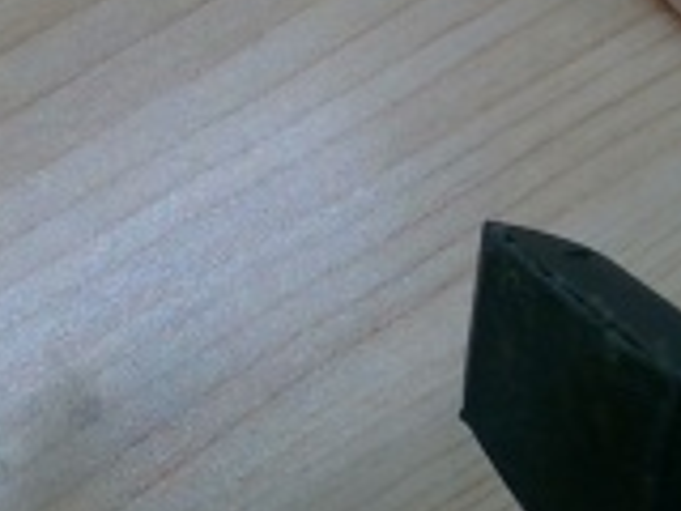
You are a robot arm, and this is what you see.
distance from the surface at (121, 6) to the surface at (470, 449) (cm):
9.3
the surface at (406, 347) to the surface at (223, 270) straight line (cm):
3.1
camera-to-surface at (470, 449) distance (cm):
14.8
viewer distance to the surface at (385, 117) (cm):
16.1
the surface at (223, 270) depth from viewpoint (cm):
14.8
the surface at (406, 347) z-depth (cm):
15.0
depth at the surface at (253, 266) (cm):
14.9
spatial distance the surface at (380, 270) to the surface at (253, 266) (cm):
2.0
